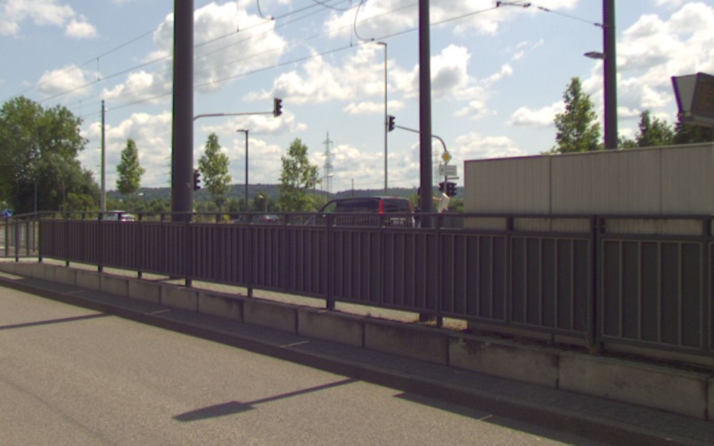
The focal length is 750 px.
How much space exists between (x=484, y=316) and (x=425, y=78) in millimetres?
2118

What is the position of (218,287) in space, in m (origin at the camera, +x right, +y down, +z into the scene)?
(-1.68, 0.76, 8.92)

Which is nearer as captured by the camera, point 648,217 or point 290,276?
point 648,217

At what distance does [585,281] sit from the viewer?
5.48 m

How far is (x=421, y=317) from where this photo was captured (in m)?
6.65

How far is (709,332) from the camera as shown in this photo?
489 cm

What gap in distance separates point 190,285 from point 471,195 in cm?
535

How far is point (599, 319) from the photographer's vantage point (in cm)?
536

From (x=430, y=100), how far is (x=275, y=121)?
2903 centimetres

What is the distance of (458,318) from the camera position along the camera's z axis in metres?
6.14

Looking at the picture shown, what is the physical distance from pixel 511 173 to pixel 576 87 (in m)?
36.8

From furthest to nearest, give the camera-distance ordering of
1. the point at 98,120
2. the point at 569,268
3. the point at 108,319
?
the point at 98,120
the point at 108,319
the point at 569,268

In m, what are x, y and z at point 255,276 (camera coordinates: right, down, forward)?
(-1.15, 0.59, 8.30)

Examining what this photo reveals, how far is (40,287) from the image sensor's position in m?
12.4

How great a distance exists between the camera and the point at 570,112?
133 feet

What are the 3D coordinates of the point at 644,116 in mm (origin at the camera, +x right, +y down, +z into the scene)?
(24882, -9125, 67987)

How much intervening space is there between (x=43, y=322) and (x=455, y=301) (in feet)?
19.1

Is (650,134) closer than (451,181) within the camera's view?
No

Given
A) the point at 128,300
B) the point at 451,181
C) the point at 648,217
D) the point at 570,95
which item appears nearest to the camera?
the point at 648,217

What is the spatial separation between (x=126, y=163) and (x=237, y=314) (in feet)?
221

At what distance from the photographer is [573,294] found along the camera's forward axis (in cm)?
548

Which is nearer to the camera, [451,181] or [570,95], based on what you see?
[570,95]

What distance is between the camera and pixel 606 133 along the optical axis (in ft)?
60.8
